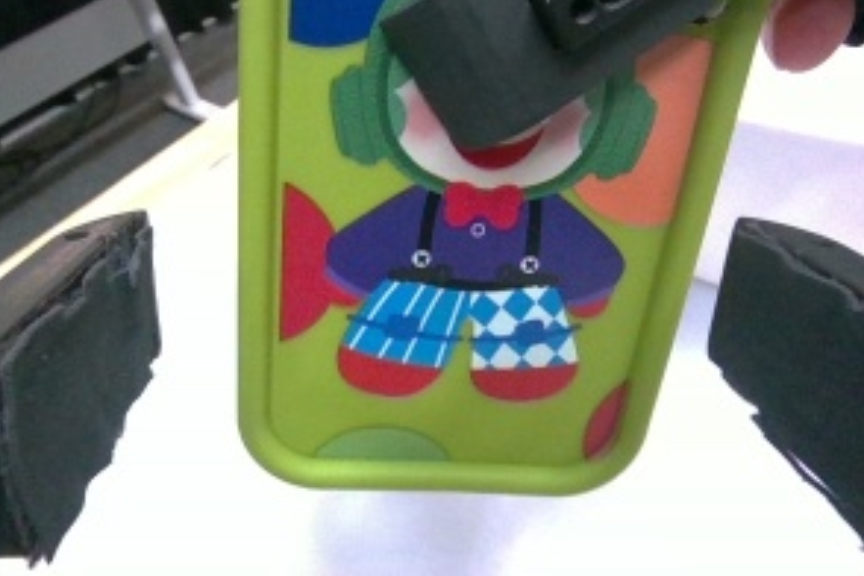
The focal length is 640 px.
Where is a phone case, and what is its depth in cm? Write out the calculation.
Pixel: (465, 277)
Edges: (243, 177), (716, 184)
Apparent size = sqrt((716 - 243)^2 + (184 - 177)^2) = 473 px
True size: about 7.3 cm
Distance = focal length * true size / apparent size = 640 * 7.3 / 473 = 9.9 cm
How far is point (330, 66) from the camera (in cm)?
9.2
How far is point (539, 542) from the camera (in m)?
0.22
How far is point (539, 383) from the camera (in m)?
0.11
